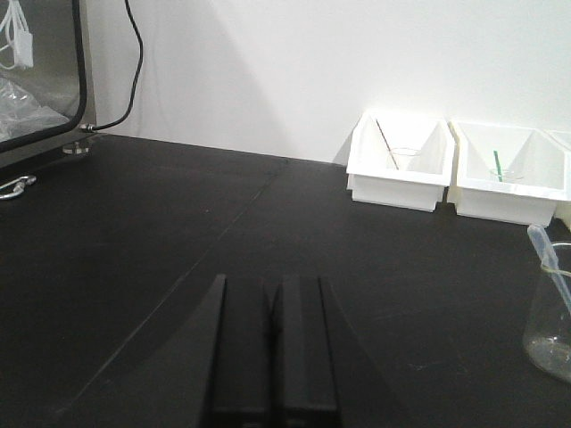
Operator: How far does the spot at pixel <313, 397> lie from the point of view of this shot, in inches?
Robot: ~2.8 in.
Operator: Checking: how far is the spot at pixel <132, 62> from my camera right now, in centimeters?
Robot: ~96.3 cm.
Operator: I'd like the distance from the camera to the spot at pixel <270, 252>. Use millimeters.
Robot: ~541 mm.
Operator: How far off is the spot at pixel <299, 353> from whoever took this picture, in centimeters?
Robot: ~8.2 cm.
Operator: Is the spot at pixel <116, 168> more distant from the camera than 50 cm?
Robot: Yes.
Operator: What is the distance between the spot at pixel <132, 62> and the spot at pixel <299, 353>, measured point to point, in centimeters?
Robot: ~98.7 cm.
